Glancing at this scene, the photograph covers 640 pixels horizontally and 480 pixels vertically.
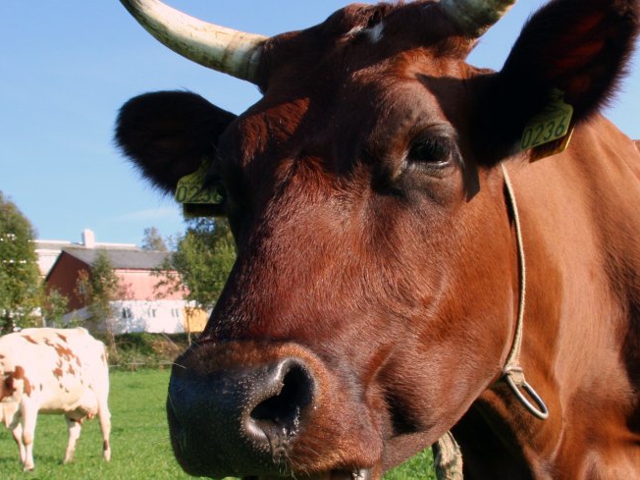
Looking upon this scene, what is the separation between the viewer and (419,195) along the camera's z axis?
7.77 ft

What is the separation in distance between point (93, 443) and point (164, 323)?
52.0 m

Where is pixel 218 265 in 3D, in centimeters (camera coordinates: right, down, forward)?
(-640, 160, 5478)

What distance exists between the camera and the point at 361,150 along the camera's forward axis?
2335 mm

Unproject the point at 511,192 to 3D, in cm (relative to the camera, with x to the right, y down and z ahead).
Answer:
(61, -15, 279)

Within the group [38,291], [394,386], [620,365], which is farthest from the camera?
[38,291]

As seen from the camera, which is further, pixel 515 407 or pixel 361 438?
pixel 515 407

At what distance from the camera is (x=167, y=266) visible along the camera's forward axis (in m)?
63.1

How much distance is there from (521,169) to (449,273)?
932 millimetres

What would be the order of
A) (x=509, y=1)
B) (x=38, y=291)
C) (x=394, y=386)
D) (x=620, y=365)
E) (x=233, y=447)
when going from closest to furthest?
(x=233, y=447), (x=394, y=386), (x=509, y=1), (x=620, y=365), (x=38, y=291)

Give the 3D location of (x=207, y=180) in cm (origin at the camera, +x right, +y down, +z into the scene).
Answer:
(-40, -21, 307)

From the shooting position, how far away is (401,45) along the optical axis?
8.92 ft

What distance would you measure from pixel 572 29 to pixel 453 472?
2.55 metres

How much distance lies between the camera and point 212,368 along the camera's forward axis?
73.7 inches

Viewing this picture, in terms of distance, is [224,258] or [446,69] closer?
[446,69]

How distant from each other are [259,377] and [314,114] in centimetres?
91

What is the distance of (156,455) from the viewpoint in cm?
1241

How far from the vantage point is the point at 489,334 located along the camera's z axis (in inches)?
97.5

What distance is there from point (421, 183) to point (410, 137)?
131 millimetres

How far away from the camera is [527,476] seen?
3.21 m

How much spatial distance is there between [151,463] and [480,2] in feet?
32.7

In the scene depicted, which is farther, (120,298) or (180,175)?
(120,298)

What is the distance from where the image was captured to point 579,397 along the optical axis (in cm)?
328
